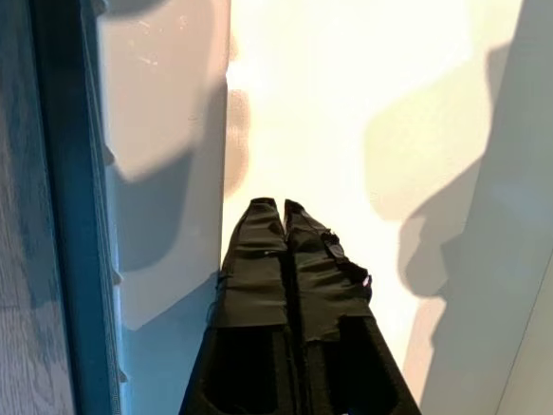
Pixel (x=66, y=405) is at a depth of 61.2 centimetres.
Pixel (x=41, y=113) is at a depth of 48.1 centimetres.
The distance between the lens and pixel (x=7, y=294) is 53.6 centimetres.
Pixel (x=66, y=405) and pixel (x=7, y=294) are 15.2 centimetres apart.
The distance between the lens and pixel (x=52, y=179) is 50.8 centimetres.
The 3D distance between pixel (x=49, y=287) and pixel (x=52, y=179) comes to 10.7 centimetres.
